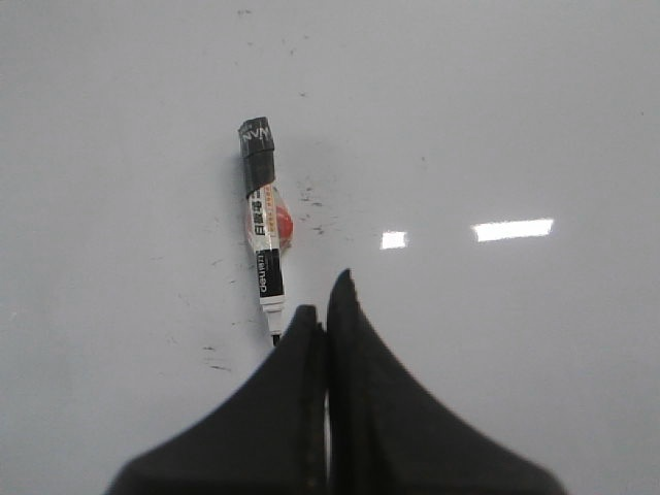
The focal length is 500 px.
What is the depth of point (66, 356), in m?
0.33
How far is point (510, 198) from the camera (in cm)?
32.7
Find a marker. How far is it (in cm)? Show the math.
Pixel: (265, 242)
Edge pixels: (248, 232), (278, 229)
Apparent size = √((278 - 248)² + (232 - 229)²) = 30 px
Real size ≈ 1.9 cm
Depth = focal length · real size / apparent size = 500 · 1.9 / 30 = 31.7 cm
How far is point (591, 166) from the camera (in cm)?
32.6
